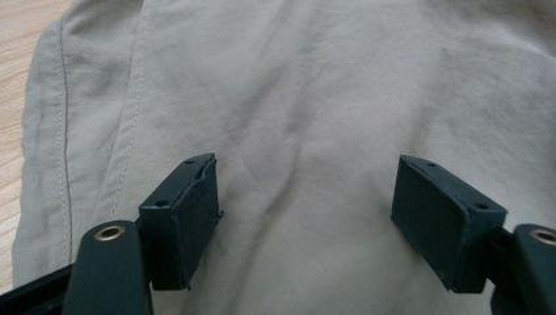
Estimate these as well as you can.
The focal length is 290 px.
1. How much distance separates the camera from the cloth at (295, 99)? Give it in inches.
5.5in
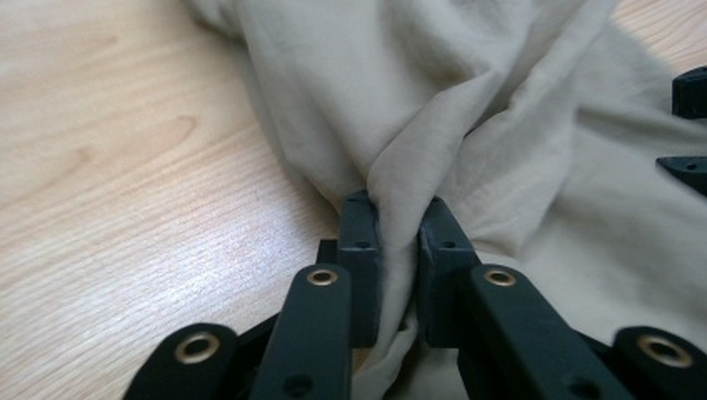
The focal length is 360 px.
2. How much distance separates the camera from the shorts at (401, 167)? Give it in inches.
3.8in
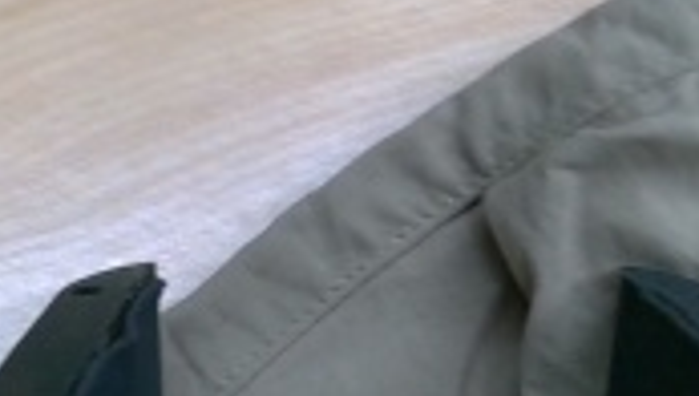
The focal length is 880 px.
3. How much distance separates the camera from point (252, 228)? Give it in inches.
4.5in
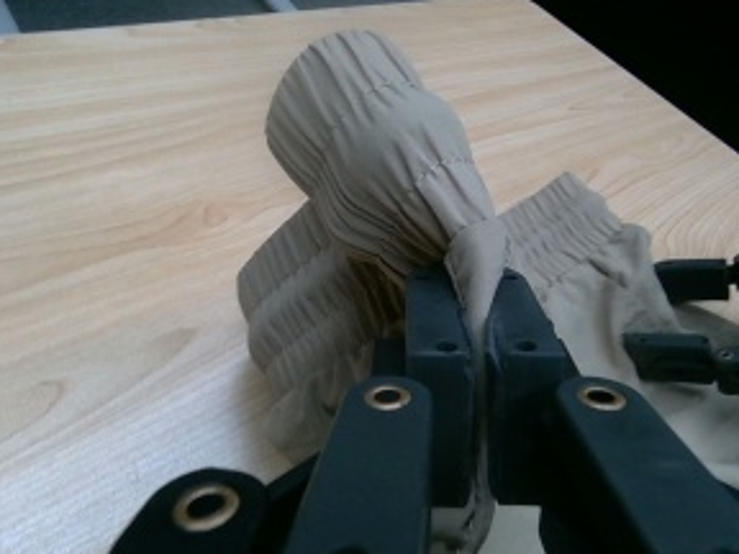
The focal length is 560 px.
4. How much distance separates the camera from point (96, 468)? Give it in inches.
7.8in
